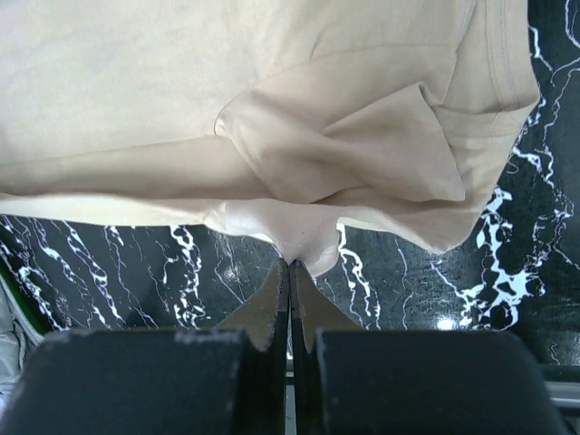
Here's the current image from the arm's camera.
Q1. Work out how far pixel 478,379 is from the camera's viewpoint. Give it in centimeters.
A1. 3.1 cm.

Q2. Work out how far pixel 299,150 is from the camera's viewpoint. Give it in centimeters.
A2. 29.0 cm.

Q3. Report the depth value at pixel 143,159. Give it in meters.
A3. 0.355 m.

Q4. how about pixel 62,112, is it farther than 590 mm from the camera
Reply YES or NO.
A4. NO.

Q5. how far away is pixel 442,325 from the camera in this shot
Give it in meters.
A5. 0.349 m.

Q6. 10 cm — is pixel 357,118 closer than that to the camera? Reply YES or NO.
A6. NO.

